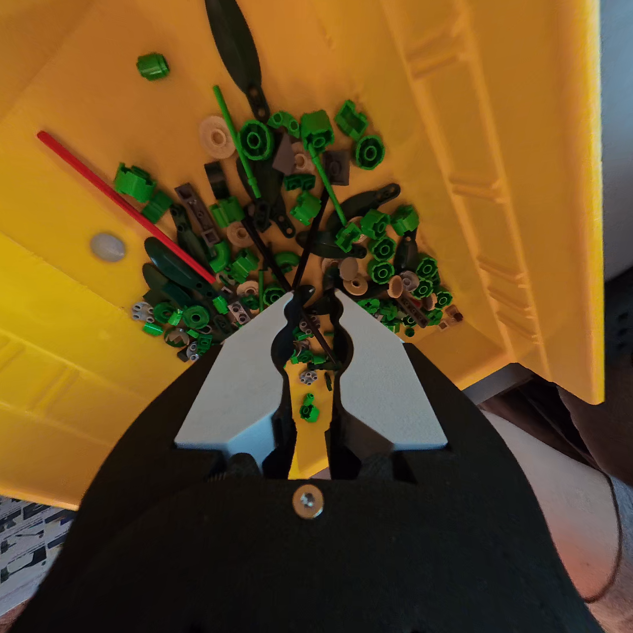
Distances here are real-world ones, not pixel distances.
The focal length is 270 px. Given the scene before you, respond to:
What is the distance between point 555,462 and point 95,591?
0.343 m

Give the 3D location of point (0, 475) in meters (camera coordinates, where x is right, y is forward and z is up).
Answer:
(-0.114, 0.096, -0.057)

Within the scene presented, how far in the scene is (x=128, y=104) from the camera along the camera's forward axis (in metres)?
0.119

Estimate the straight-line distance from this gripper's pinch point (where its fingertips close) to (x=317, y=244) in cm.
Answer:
3.3

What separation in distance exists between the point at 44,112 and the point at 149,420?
145 mm

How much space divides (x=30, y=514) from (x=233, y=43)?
1.262 metres

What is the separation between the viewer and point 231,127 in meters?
0.125

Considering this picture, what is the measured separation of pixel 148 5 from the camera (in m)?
0.105

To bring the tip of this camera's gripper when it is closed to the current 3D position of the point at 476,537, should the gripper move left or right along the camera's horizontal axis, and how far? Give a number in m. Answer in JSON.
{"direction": "right", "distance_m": 0.028}

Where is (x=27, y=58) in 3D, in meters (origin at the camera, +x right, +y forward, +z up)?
(-0.109, 0.101, 0.098)

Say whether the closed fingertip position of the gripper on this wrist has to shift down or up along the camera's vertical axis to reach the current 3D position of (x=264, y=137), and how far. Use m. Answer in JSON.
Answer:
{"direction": "up", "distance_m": 0.072}

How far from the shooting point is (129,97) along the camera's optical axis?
0.385ft

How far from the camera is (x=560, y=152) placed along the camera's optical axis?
0.071 metres

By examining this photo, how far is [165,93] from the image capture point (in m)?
0.119

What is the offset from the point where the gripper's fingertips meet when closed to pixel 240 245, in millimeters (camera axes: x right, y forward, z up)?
(-45, 6, 28)

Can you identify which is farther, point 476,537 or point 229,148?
point 229,148

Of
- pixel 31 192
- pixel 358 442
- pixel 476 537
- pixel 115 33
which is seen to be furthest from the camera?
pixel 31 192

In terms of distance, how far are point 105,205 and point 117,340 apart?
75 millimetres

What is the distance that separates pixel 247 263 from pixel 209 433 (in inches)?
4.24

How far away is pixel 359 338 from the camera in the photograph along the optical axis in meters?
0.097

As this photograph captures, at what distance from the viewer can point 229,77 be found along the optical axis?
4.73 inches

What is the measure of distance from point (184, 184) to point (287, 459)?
19.1 centimetres

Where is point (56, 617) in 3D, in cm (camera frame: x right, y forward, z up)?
(-3.8, 3.8, -4.4)

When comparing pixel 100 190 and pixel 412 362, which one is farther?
pixel 100 190

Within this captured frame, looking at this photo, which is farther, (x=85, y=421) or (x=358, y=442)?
(x=85, y=421)

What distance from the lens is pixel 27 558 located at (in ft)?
2.288

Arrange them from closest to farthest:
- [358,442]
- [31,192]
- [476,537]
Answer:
[476,537] < [358,442] < [31,192]
